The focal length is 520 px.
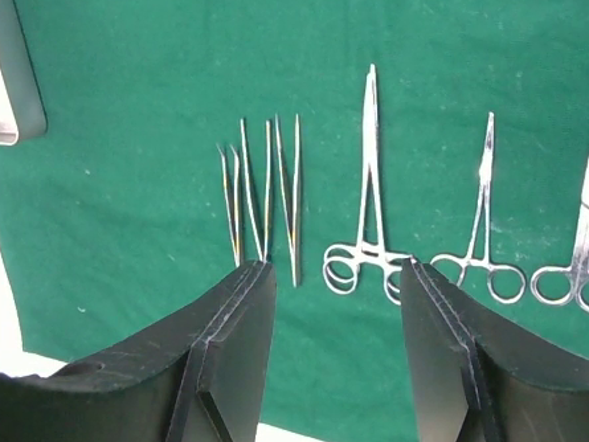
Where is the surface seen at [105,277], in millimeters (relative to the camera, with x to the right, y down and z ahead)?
(-175, 52, 501)

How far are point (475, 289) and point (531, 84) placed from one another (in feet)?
0.458

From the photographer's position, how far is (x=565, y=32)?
25.9 centimetres

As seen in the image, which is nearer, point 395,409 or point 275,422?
point 395,409

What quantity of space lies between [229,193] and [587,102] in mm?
249

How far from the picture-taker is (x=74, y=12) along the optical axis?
0.391 meters

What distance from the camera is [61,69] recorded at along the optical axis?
0.419m

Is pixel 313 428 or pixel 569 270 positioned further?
pixel 313 428

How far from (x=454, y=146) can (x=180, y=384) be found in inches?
10.71

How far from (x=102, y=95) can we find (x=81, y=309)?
9.08 inches

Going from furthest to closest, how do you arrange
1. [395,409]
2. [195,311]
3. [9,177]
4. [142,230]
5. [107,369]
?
[9,177] → [142,230] → [395,409] → [195,311] → [107,369]

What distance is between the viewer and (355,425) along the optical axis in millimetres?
444

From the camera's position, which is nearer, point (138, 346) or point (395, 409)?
point (138, 346)

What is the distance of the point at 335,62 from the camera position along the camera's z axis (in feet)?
1.055

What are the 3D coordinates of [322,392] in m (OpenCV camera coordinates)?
(0.024, 0.144, 0.444)

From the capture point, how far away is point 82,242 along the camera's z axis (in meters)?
0.495

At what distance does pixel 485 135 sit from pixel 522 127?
0.021 meters

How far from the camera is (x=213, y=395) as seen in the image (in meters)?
0.086

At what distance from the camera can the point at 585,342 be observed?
32.5cm

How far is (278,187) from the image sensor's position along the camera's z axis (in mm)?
378

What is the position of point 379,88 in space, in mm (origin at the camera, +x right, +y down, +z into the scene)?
(52, -82, 316)

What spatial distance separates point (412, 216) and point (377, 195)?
0.027 meters

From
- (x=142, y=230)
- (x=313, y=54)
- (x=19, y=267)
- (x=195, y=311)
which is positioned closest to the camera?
(x=195, y=311)
